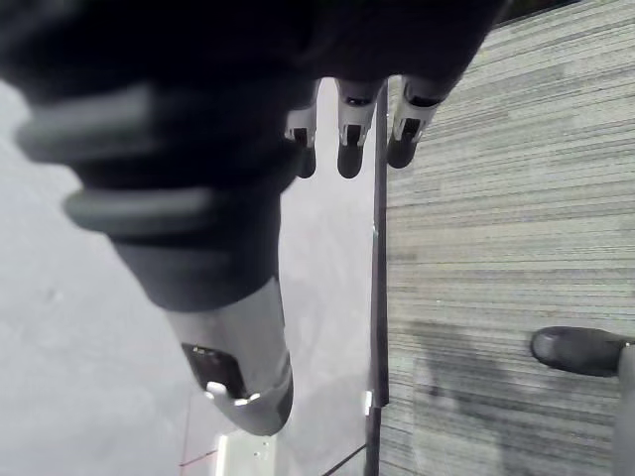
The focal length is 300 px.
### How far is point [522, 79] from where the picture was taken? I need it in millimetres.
615 mm

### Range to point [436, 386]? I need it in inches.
22 in

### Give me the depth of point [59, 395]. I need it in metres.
0.18 m

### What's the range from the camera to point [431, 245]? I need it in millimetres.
621 mm

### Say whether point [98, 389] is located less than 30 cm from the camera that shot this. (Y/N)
Y

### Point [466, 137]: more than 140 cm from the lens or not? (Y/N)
N

